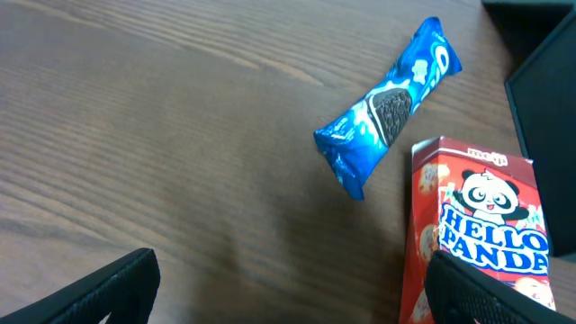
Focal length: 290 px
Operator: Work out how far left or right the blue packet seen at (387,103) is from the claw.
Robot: 7 centimeters to the right
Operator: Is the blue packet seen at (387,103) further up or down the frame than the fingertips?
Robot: up
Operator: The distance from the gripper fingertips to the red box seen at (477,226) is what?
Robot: ~12 centimeters
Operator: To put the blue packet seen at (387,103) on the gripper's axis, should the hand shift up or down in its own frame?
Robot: up
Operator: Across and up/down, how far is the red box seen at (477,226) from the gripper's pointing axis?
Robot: 10 centimeters to the right; 3 centimeters down
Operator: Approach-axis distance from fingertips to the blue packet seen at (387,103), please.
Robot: ~13 centimeters
